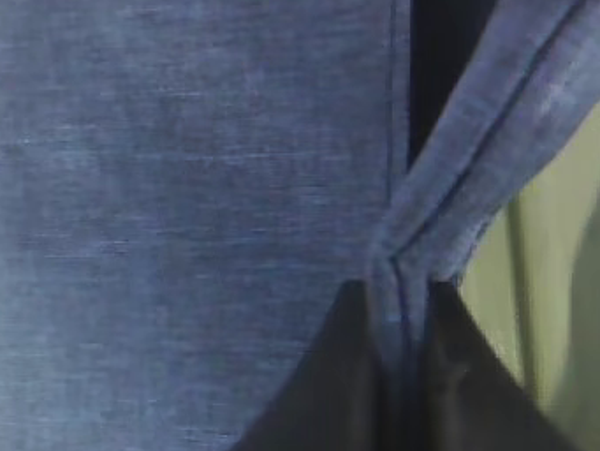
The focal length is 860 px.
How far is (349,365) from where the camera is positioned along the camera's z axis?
0.095m

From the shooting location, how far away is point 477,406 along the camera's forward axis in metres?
0.087

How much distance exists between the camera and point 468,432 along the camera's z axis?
0.082m

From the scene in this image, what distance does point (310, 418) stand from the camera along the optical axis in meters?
0.086

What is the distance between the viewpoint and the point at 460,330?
10.2cm

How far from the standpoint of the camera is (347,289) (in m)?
0.115

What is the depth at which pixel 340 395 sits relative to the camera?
3.52 inches
